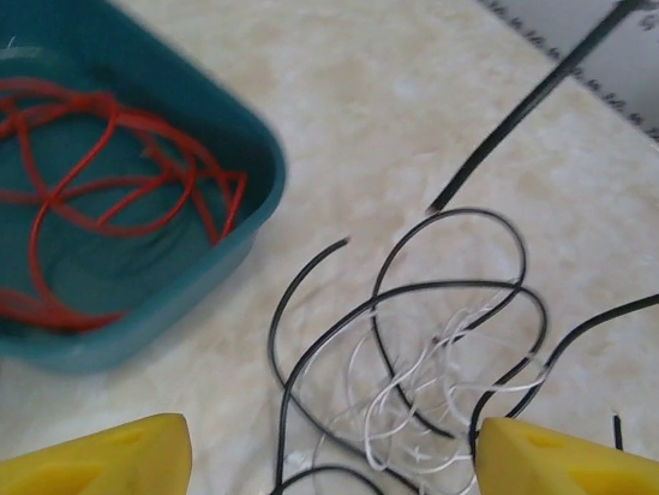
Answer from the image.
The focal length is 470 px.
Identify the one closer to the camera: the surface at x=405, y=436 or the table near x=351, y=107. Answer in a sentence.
From the camera's viewpoint, the closer of the surface at x=405, y=436 and the table near x=351, y=107 is the surface at x=405, y=436.
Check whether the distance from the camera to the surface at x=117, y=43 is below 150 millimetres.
No
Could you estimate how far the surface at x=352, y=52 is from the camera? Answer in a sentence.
Seen from the camera, the surface at x=352, y=52 lies at a depth of 40.8 centimetres.
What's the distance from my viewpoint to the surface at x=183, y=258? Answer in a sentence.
The distance from the camera to the surface at x=183, y=258 is 26.3 centimetres.
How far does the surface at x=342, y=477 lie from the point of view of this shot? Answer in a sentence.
In this image, the depth of the surface at x=342, y=477 is roughly 22.4 centimetres.
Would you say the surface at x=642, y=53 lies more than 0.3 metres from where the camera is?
Yes
